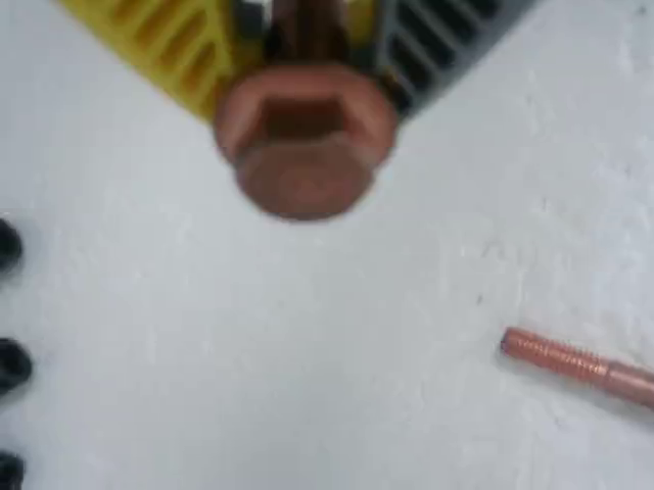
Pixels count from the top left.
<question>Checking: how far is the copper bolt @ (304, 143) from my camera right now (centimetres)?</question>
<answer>7.3 centimetres</answer>
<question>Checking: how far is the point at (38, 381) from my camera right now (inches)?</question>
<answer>9.9 inches</answer>
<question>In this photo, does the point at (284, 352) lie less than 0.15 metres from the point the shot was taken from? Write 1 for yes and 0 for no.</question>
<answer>0</answer>
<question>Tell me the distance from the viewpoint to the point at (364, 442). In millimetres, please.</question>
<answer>287 millimetres</answer>
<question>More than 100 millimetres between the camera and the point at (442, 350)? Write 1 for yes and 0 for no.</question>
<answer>1</answer>
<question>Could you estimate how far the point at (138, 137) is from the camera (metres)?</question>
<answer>0.289 metres</answer>
